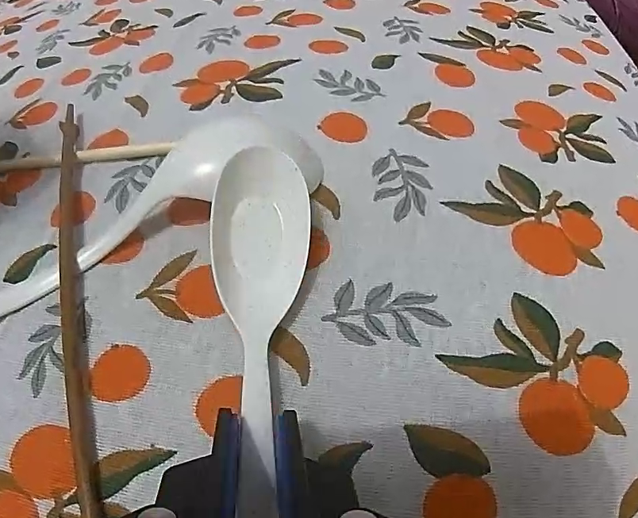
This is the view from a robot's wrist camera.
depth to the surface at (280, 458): 10 cm
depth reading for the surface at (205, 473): 9 cm
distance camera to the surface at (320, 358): 15 cm
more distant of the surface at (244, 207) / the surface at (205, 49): The surface at (205, 49)
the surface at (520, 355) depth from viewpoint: 14 cm
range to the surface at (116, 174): 20 cm
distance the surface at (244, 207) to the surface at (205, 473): 9 cm
